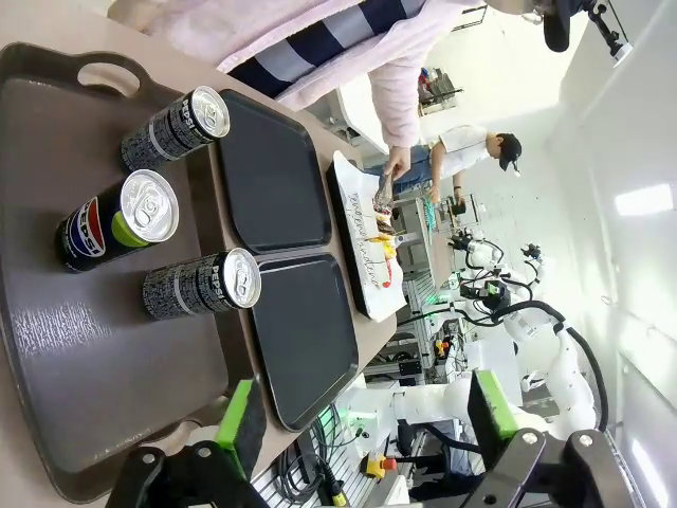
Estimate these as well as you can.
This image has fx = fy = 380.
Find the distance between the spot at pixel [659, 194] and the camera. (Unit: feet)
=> Approx. 5.8 ft
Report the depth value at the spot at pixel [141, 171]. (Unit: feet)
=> Approx. 0.7 ft
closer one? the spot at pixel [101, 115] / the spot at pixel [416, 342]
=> The spot at pixel [101, 115]
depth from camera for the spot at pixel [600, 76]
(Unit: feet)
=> Approx. 7.2 ft
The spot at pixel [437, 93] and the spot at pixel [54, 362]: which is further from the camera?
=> The spot at pixel [437, 93]
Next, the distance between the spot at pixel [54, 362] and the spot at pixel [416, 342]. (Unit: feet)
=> Approx. 7.4 ft
